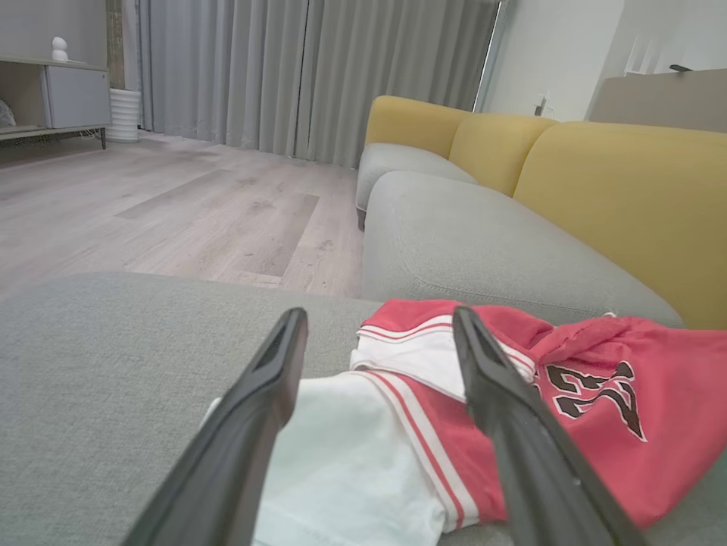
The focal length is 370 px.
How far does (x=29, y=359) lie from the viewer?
0.252 metres

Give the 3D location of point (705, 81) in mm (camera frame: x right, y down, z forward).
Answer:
(1054, -594, 1078)

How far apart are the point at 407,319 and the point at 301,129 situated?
11.475ft

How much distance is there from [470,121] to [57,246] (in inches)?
86.75

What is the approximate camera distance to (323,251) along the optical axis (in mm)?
1520

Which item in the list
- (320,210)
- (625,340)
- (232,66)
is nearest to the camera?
(625,340)

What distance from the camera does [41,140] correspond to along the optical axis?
2.427 m

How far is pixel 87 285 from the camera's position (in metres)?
0.366

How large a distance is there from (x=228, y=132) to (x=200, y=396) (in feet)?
12.125

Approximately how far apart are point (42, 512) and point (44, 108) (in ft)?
8.419

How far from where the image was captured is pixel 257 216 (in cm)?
178.9

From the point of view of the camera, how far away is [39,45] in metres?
2.192

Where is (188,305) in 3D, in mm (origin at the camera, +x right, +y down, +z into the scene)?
(-162, 31, 347)

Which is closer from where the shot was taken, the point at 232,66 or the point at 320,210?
the point at 320,210

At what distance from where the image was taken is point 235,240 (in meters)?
1.464

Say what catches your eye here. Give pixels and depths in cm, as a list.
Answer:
- white cloth [346, 462]: 18.0 cm

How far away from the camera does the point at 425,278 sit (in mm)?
603

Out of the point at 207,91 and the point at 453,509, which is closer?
the point at 453,509
